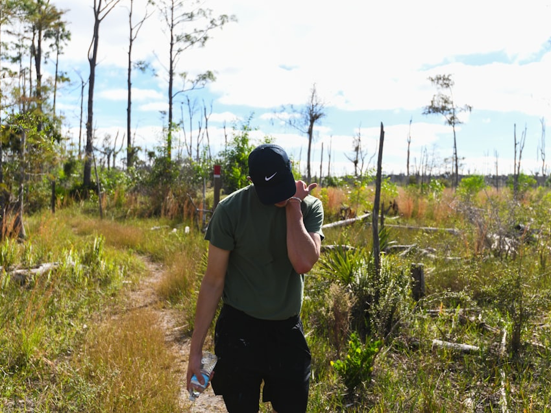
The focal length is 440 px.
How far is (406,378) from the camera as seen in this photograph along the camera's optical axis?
3313 millimetres

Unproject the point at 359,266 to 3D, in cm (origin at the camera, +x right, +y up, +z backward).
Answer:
(92, -66, -488)

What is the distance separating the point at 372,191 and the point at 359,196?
3.97ft

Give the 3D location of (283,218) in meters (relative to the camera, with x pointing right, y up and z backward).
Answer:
(0.04, -0.05, -1.97)

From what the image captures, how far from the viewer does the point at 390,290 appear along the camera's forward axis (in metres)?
4.20

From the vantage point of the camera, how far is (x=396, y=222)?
12129mm

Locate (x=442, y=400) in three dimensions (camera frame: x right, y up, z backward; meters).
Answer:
(1.17, -1.36, -3.11)

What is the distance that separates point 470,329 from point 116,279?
15.1ft

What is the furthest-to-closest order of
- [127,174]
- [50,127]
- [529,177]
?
[529,177] > [127,174] > [50,127]

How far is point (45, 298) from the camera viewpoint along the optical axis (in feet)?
15.9

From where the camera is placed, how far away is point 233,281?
2034 millimetres

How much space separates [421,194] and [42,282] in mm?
14751

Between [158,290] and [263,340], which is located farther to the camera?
[158,290]

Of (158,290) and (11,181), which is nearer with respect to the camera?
(158,290)

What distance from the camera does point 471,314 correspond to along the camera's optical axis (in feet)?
16.0

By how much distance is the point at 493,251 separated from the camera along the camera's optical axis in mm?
7046

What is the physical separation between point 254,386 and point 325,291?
2834 mm

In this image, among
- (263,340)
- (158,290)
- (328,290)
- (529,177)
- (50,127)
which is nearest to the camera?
(263,340)

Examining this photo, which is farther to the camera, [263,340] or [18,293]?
[18,293]

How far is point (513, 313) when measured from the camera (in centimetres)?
402

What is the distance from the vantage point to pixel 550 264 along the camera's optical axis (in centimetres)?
647

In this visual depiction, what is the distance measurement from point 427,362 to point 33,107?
7038 millimetres

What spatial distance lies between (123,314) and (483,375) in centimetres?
379
